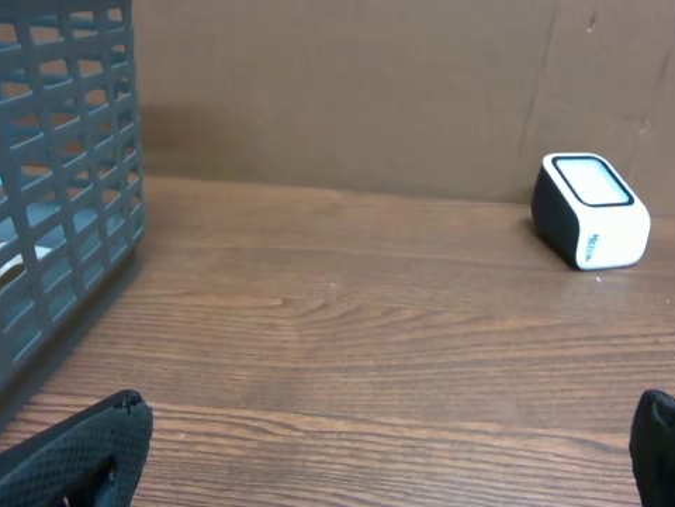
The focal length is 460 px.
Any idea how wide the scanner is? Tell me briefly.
Around 12.0cm across.

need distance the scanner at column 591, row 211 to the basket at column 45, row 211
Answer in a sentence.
I'd say 45.6cm.

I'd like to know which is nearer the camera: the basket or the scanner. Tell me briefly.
Closer: the basket

